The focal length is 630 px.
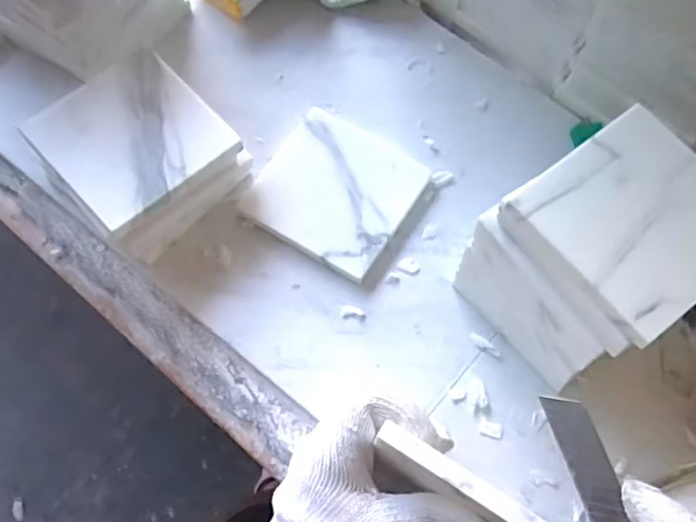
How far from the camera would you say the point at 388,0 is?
1.778 feet

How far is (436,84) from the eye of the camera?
1.681 feet

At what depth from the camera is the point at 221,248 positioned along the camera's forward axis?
1.437ft

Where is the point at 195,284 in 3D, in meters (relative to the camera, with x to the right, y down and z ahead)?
(-0.103, 0.018, 0.429)

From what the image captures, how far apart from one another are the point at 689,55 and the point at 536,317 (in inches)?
7.80

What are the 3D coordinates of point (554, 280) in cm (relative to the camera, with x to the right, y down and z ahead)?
(11.0, 1.2, 33.6)

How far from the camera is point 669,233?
32.4 centimetres

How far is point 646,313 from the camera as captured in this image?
1.003 ft

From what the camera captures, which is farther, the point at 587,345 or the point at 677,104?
the point at 677,104

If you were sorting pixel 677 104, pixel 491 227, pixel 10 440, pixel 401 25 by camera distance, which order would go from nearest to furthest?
pixel 491 227 → pixel 677 104 → pixel 401 25 → pixel 10 440

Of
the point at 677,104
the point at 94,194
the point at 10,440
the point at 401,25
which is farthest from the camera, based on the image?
the point at 10,440

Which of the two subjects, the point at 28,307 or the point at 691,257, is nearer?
the point at 691,257

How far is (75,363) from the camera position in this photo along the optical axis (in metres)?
1.251

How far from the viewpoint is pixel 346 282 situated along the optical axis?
16.90 inches

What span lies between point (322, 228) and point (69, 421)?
0.994 m

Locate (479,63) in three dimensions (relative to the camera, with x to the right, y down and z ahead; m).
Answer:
(0.103, -0.151, 0.522)

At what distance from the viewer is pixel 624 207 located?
1.087 ft

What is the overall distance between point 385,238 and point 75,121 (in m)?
0.213

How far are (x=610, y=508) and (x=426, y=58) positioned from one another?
0.377 meters

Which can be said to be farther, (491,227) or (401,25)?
(401,25)

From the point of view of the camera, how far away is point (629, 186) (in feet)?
1.103

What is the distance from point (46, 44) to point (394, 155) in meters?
0.251

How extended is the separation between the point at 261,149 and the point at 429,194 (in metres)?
0.128
